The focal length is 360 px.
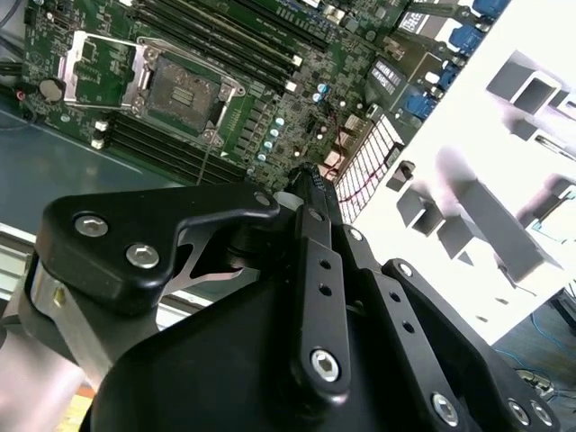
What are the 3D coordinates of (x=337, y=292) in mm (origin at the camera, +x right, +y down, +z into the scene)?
(13, 19, 88)

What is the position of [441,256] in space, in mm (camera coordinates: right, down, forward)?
(194, 54, 446)

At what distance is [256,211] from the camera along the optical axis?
11.0 centimetres

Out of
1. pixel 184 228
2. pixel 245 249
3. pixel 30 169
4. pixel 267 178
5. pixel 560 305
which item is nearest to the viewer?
pixel 184 228

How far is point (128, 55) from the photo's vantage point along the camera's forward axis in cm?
31.7

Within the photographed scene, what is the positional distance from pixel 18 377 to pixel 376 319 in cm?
43.8

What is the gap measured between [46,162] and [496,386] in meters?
0.363

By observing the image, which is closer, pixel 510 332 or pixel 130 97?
pixel 130 97

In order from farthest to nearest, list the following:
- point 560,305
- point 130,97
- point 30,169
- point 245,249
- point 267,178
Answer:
1. point 560,305
2. point 267,178
3. point 130,97
4. point 30,169
5. point 245,249

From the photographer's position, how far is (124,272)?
0.069 metres

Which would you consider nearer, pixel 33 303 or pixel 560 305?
pixel 33 303

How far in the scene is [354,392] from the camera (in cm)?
7.1

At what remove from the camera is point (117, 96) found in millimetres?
337

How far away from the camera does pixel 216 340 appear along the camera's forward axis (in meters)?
0.068

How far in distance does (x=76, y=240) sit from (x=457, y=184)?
39.3 centimetres

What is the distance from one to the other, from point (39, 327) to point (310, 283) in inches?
2.64

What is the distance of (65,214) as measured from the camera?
0.247ft

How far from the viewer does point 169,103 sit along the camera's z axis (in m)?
0.336

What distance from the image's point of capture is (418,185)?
0.390 meters

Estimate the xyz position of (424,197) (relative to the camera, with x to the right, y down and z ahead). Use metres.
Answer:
(0.153, -0.017, 0.397)

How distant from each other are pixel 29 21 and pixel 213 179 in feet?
0.681

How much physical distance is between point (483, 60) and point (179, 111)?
26.0 cm

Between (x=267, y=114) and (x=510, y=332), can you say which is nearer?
(x=267, y=114)
